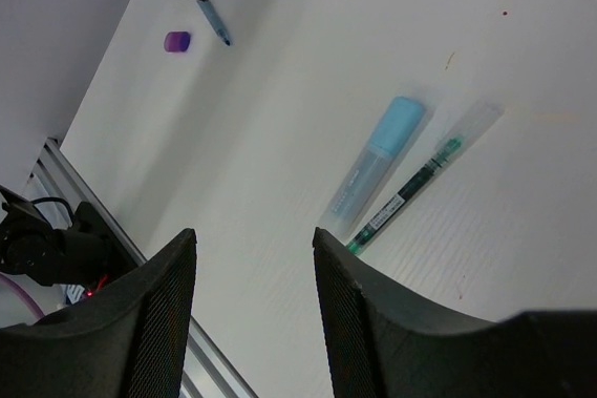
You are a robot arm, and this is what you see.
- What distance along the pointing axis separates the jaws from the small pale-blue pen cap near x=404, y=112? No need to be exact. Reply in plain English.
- 15 centimetres from the fingertips.
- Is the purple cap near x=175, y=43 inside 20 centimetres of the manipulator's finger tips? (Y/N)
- N
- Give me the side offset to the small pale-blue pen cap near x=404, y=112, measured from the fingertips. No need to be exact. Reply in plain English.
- 11 centimetres right or so.
